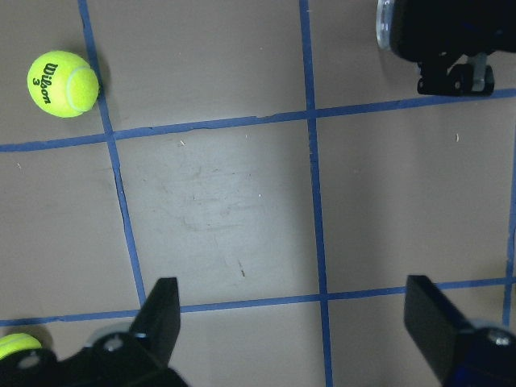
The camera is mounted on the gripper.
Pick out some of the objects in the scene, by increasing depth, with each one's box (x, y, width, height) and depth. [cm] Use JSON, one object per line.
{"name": "yellow tennis ball", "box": [27, 51, 72, 67], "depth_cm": 37.4}
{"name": "yellow tennis ball", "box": [0, 333, 42, 27], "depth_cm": 49.4}

